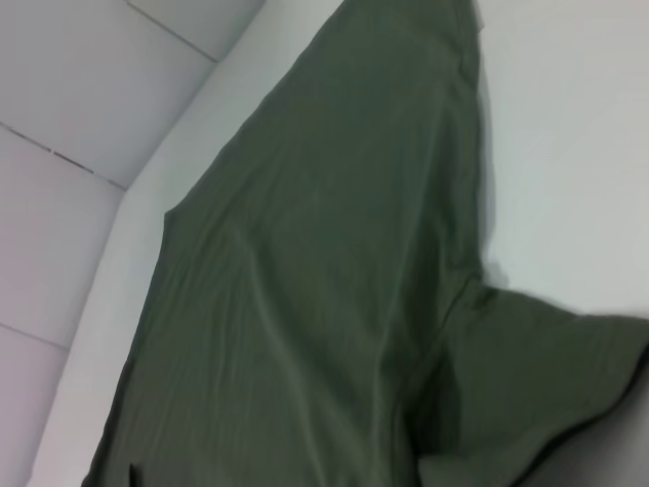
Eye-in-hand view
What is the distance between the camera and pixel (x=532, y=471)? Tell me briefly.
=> About 0.214 metres.
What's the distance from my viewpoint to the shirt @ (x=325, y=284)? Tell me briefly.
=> About 0.397 metres from the camera.
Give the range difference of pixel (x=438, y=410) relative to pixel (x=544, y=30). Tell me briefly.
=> Looks like -0.070 metres.
